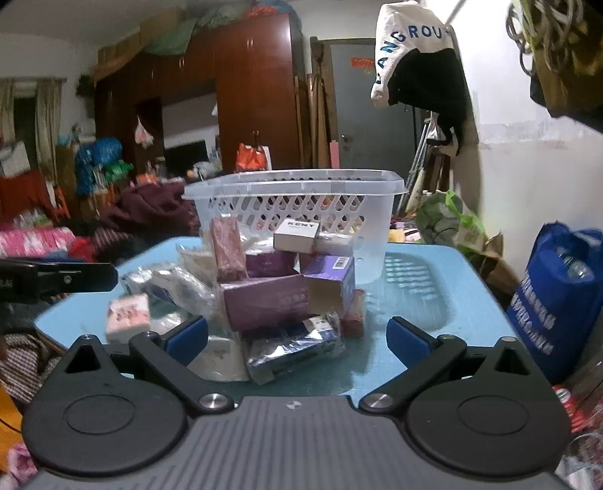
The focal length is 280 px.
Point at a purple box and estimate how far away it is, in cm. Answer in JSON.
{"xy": [268, 302], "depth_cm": 21.4}
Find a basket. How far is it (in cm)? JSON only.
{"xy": [348, 201], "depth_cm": 30.3}
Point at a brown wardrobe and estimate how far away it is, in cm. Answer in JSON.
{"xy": [250, 62], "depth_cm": 220.8}
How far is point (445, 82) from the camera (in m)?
1.041
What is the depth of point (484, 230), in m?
1.000
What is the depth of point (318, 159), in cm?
272.2
